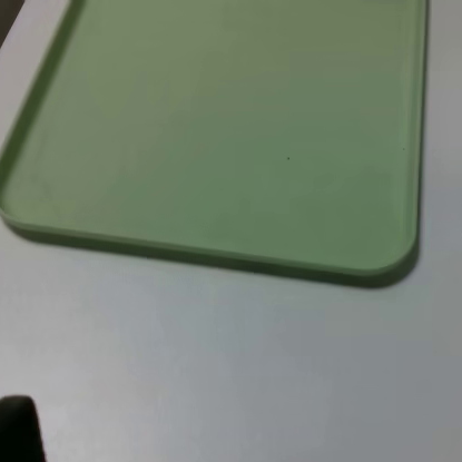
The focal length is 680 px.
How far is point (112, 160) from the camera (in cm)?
44.1
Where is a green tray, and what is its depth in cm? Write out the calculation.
Pixel: (224, 133)
Opposite edges: (15, 126), (420, 143)
Size in pixels = sqrt((420 - 15)^2 + (143 - 126)^2) = 405 px
Real size: about 26.9 cm
Distance = focal length * real size / size in pixels = 680 * 26.9 / 405 = 45.2 cm
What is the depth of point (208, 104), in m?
0.473
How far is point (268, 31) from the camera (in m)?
0.517
